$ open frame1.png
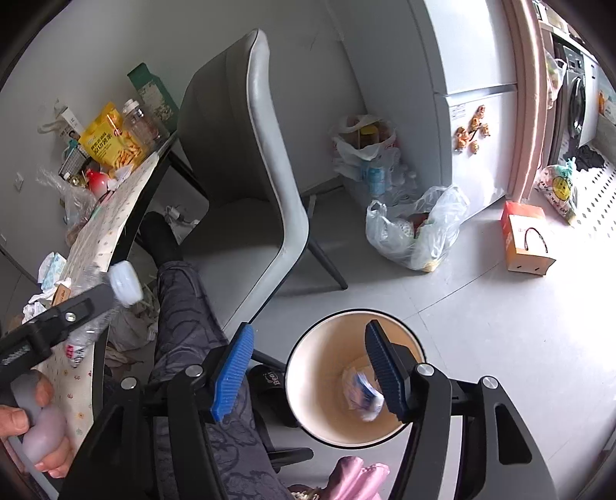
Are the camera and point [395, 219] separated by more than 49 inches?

no

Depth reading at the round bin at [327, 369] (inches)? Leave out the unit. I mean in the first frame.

20.1

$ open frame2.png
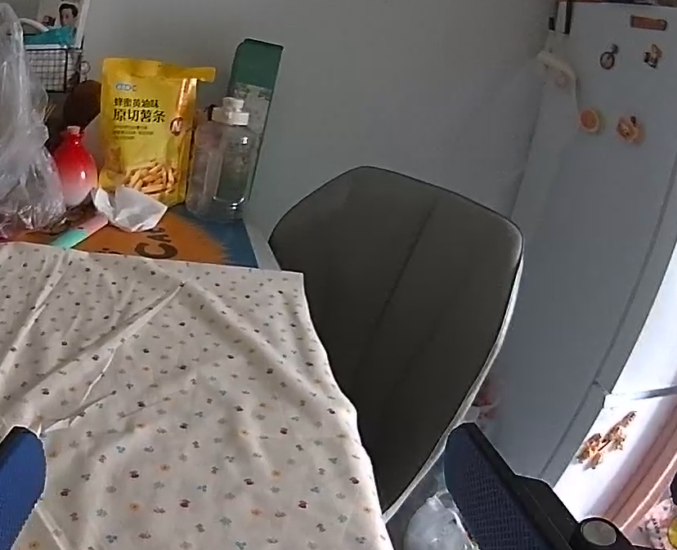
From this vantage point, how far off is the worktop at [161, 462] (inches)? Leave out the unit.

14.0

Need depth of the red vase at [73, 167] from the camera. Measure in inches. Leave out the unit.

30.0

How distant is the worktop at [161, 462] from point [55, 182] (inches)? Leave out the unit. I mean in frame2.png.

22.4

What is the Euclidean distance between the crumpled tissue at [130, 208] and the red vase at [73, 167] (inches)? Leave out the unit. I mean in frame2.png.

5.0

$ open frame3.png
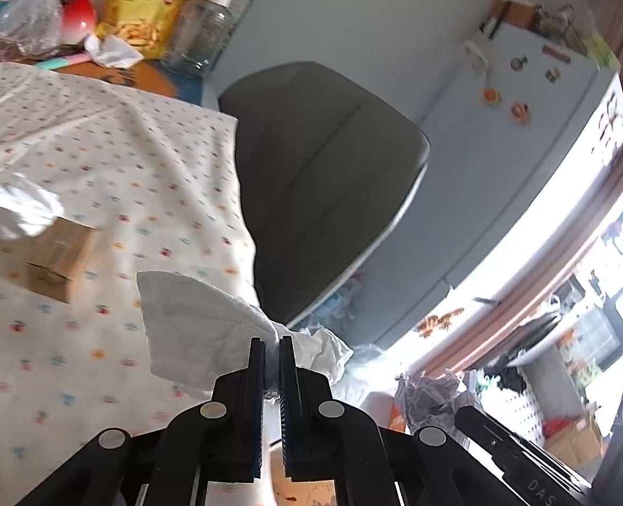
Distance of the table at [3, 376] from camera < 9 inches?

yes

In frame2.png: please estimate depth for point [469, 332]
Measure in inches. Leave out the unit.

29.3

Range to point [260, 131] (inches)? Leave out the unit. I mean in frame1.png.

13.8

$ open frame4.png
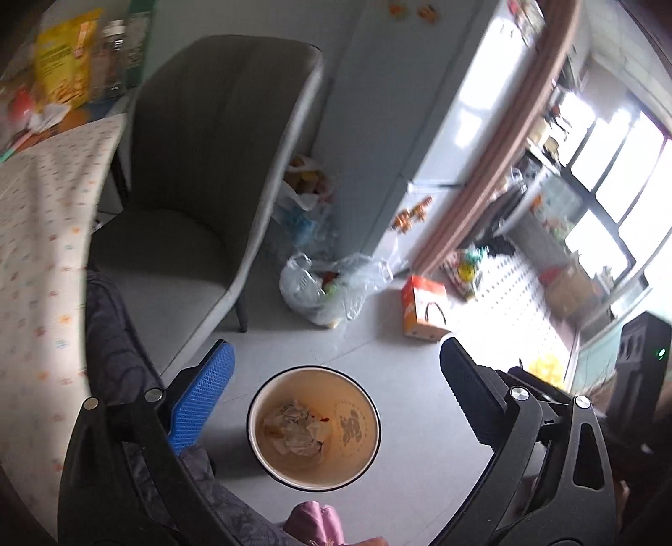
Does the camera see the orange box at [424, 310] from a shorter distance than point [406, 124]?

no

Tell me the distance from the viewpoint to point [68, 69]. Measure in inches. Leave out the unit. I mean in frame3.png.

14.9

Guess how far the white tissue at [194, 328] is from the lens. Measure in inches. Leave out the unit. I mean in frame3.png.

4.9

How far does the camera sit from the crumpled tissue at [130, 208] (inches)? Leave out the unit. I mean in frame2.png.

32.1

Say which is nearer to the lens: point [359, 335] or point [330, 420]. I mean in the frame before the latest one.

point [330, 420]

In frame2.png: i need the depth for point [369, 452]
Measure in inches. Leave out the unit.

33.8

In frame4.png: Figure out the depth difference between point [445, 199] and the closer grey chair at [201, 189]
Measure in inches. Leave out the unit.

16.8

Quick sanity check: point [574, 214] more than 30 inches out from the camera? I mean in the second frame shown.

yes

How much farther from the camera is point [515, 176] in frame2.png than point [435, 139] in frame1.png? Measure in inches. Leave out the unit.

28.0

